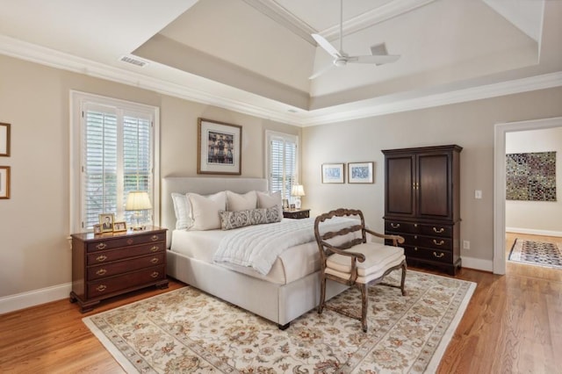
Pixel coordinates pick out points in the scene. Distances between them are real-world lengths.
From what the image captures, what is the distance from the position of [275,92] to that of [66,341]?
436 centimetres

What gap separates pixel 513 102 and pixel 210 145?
15.4 feet

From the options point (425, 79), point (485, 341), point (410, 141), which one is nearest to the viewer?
point (485, 341)

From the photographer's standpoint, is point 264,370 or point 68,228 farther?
point 68,228

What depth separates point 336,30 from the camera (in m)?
4.46

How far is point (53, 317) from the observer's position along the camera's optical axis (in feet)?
9.91

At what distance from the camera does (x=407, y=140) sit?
532 cm

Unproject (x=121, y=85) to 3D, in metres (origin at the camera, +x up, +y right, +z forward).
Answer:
(1.35, -2.12, 3.91)

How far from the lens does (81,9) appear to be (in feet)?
8.24

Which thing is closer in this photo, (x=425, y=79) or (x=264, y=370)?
(x=264, y=370)

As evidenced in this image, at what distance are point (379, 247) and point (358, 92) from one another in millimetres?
2924

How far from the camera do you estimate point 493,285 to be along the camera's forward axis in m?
3.95

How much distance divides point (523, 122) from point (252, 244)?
14.0 feet

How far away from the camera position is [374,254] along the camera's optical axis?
10.4ft

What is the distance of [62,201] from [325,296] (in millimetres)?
3217

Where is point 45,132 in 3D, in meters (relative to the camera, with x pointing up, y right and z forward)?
(0.62, -2.67, 3.33)

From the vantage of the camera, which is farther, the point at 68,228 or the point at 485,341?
the point at 68,228

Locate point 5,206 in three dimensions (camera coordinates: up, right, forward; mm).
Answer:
(-208, -2899, 3102)

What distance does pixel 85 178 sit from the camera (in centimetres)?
360

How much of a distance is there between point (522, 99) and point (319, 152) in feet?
11.6

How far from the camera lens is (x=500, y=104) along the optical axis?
14.5 feet

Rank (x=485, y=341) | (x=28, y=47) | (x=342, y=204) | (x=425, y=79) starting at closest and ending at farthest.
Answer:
(x=485, y=341)
(x=28, y=47)
(x=425, y=79)
(x=342, y=204)

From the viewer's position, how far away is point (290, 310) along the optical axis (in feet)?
9.11
